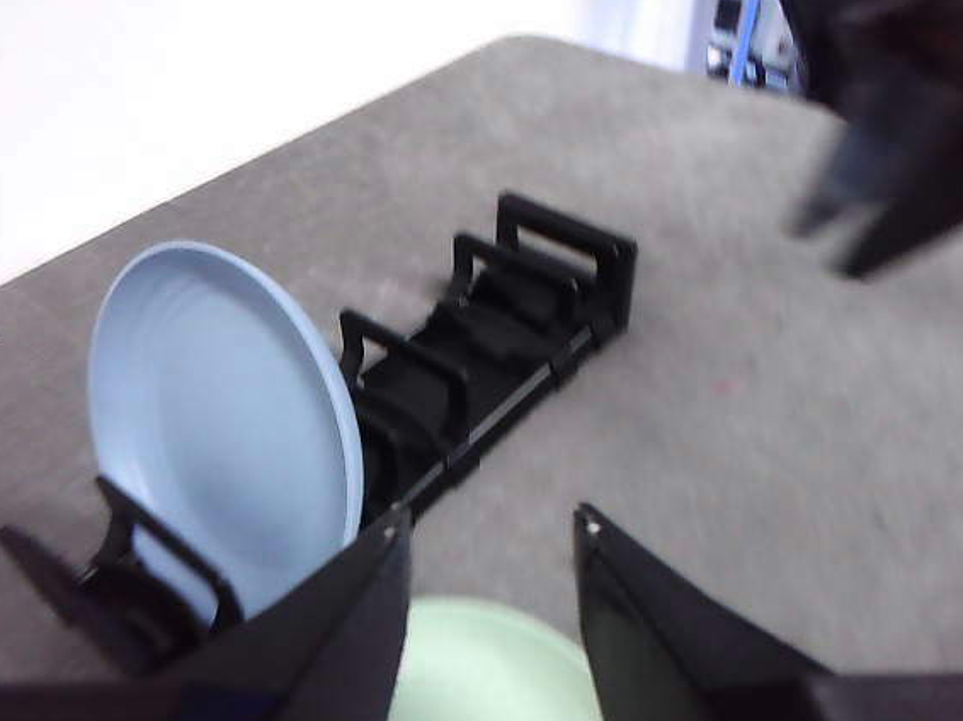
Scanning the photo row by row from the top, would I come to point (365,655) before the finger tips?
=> no
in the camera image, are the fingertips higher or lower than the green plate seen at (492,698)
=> higher
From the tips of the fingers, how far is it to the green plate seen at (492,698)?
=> 28.2 centimeters
